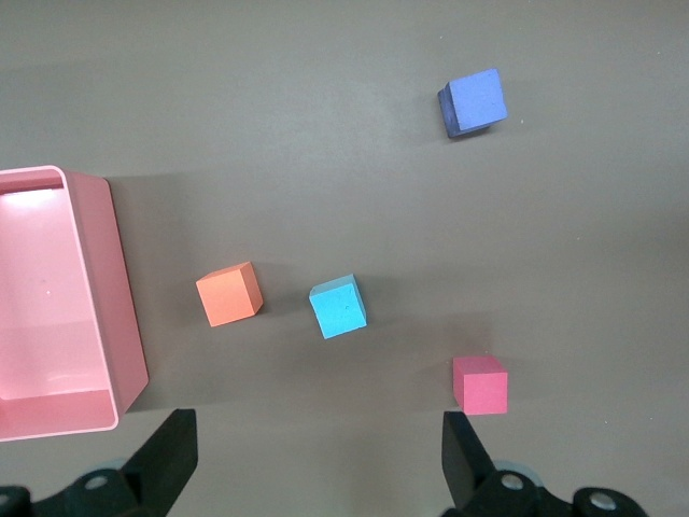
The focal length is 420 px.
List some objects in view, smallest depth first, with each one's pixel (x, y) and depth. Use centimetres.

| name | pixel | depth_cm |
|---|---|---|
| light blue cube | [474, 102] | 48.4 |
| light blue cube | [337, 304] | 51.7 |
| orange cube | [229, 294] | 52.2 |
| pink cube | [480, 383] | 54.4 |
| pink plastic bin | [72, 359] | 59.7 |

